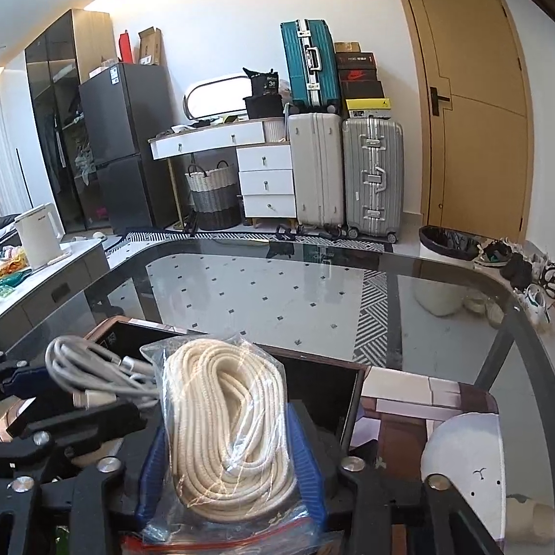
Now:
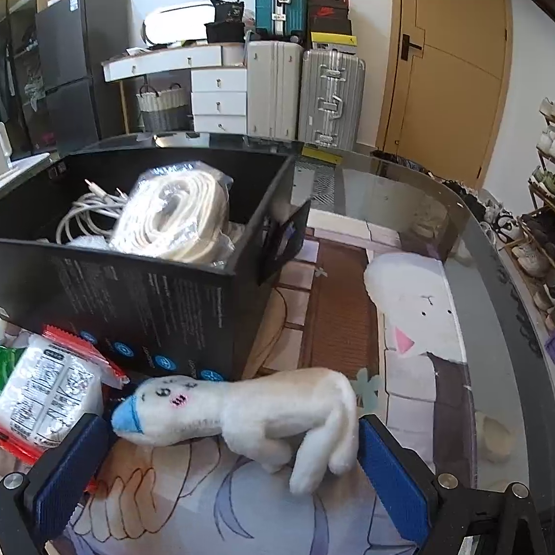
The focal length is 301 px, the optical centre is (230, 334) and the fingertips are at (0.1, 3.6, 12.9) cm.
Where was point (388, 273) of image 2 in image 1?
[446, 450]
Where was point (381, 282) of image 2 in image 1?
[438, 464]
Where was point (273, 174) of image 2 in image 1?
[349, 391]
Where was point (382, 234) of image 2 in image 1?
[443, 391]
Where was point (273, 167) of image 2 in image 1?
[347, 379]
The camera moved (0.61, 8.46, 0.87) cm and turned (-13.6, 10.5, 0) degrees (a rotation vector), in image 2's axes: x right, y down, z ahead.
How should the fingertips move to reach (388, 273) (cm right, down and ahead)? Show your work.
Match in image 1: (446, 450)
Lens distortion: too large to triangulate
Depth by eye ≈ 19.6 cm
Right of the camera ≈ 11.6 cm
Down from the camera ≈ -4.5 cm
Offset = (right, down, depth) - fingertips = (11.6, -4.5, 19.6) - (0.1, 3.6, 12.9) = (11.5, -8.1, 6.7) cm
Between the fingers? no
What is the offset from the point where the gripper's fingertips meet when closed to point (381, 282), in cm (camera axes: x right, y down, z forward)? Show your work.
Match in image 1: (438, 464)
Lens distortion: too large to triangulate
Depth by eye ≈ 18.9 cm
Right of the camera ≈ 10.5 cm
Down from the camera ≈ -3.7 cm
Offset = (right, down, depth) - fingertips = (10.5, -3.7, 18.9) - (0.1, 3.6, 12.9) = (10.4, -7.3, 6.0) cm
Between the fingers? no
